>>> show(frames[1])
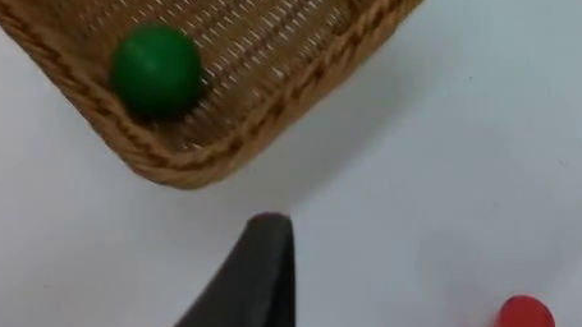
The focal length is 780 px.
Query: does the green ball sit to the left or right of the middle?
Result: left
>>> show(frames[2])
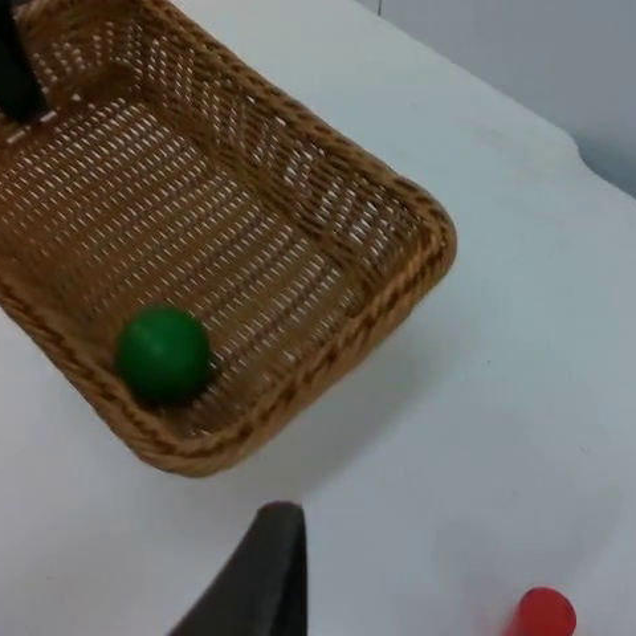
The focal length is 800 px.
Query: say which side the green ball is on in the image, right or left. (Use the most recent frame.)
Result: left
